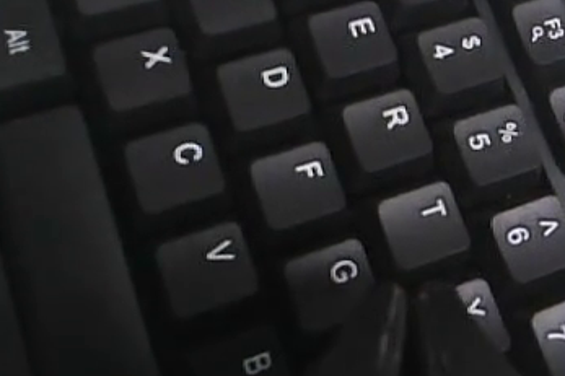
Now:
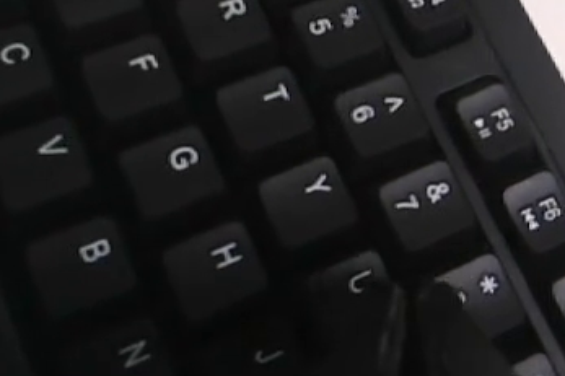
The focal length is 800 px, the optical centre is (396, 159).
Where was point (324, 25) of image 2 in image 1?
[483, 140]
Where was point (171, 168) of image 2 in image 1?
[332, 278]
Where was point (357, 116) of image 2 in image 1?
[512, 236]
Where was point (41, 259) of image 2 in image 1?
[206, 365]
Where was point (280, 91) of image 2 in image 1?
[439, 205]
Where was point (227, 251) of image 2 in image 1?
hidden
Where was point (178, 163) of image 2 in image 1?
[338, 274]
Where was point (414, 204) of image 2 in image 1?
out of view
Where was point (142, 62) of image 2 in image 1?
[308, 167]
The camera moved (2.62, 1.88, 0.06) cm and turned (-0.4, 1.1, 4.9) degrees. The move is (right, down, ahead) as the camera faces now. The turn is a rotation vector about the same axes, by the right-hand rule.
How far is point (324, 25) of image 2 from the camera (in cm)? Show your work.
In image 1: (483, 140)
Lens distortion: small
Corrected for the turn = (483, 140) rotated by (0.4, -1.1, -4.9) degrees = (465, 128)
Disparity in x = 465 − 324 = 141 px
Pixels from centre = 465 − 396 = 69 px
Depth = (focal length × move right − pixels from centre × move ahead) ÷ disparity = (800 × 2.62 − 69 × 0.06) ÷ 141 = (2096 − 4.14) ÷ 141 = 2091.86 ÷ 141 = 14.8 cm
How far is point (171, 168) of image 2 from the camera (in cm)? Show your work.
In image 1: (332, 278)
Lens distortion: small
Corrected for the turn = (332, 278) rotated by (0.4, -1.1, -4.9) degrees = (327, 278)
Disparity in x = 327 − 171 = 156 px
Pixels from centre = 327 − 396 = -69 px
Depth = (focal length × move right − pixels from centre × move ahead) ÷ disparity = (800 × 2.62 − (-69) × 0.06) ÷ 156 = (2096 − (-4.14)) ÷ 156 = 2100.14 ÷ 156 = 13.5 cm
